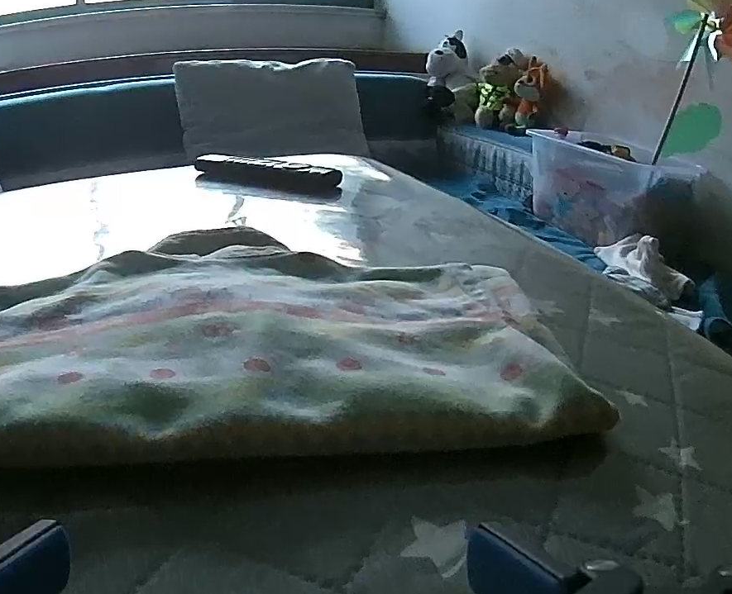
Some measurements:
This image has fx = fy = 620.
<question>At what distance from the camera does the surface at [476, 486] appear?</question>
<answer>0.21 metres.</answer>
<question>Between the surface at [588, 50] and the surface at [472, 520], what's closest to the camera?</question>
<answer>I'd say the surface at [472, 520].</answer>
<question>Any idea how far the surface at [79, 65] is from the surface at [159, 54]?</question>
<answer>0.33 metres</answer>
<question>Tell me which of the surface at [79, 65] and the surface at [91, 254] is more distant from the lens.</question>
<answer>The surface at [79, 65] sits farther back.</answer>
